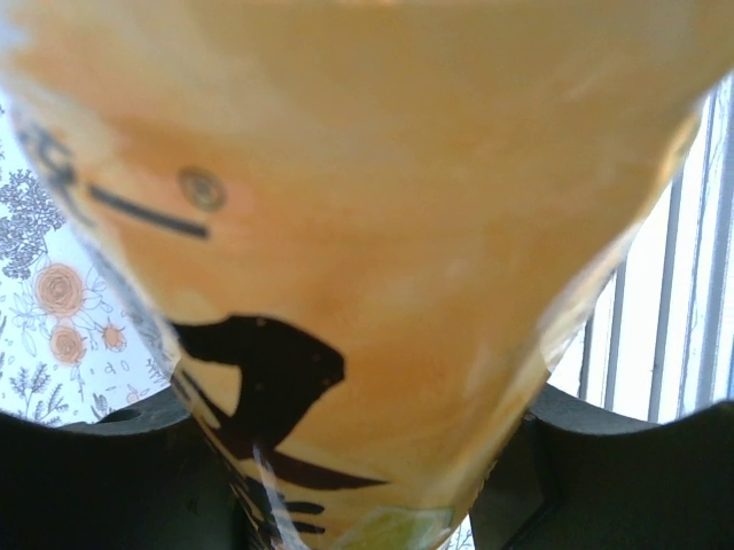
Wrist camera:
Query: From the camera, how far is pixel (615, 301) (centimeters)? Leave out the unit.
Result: 29.7
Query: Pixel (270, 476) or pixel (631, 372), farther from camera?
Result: pixel (631, 372)
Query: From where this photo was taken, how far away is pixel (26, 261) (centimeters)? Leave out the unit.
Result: 33.4
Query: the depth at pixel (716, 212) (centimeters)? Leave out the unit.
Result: 28.5
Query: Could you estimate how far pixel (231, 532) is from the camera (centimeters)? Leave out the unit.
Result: 8.8
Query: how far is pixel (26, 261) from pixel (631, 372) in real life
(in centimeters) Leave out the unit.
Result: 44.2
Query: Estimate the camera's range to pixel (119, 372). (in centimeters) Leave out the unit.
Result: 33.5
